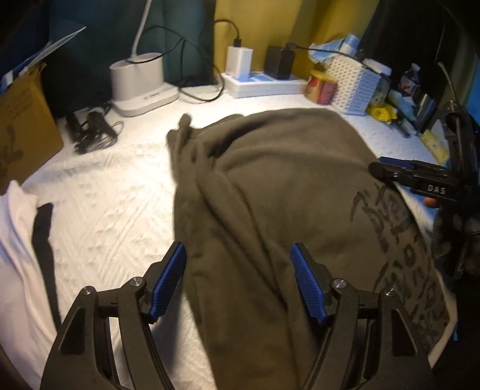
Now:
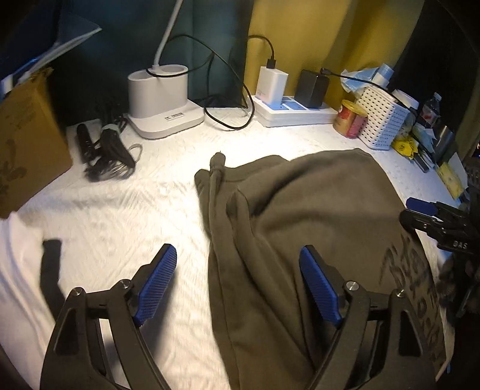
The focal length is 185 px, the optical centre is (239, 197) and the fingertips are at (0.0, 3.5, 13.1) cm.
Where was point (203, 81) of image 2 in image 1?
[177, 66]
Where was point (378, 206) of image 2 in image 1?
[343, 155]
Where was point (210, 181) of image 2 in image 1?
[177, 137]
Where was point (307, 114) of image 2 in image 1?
[275, 84]
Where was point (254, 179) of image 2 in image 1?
[212, 129]
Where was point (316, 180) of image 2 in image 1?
[276, 131]
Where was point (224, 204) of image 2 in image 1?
[189, 153]
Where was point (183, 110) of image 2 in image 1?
[160, 91]
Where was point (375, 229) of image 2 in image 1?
[340, 174]
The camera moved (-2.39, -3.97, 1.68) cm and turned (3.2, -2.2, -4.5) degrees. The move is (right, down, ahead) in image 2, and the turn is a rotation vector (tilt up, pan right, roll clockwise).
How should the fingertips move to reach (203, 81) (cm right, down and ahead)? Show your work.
Same point in image 1: (177, 66)
Lens distortion: too large to triangulate
Depth by eye: about 25.4 cm
Right of the camera: about -5.7 cm
Down from the camera: about -18.8 cm
Offset = (right, down, depth) - fingertips = (-5.7, -18.8, 25.4) - (0.0, 3.5, 13.1) = (-5.7, -22.3, 12.3) cm
Between the fingers? no
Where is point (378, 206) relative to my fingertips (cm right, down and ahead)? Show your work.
Same point in image 1: (343, 155)
Lens distortion: too large to triangulate
Depth by eye: about 16.3 cm
Right of the camera: about 15.6 cm
Down from the camera: about 1.0 cm
Offset = (right, down, depth) - fingertips = (15.6, 1.0, 16.3) - (0.0, 3.5, 13.1) = (15.6, -2.5, 3.2) cm
Between the fingers? no
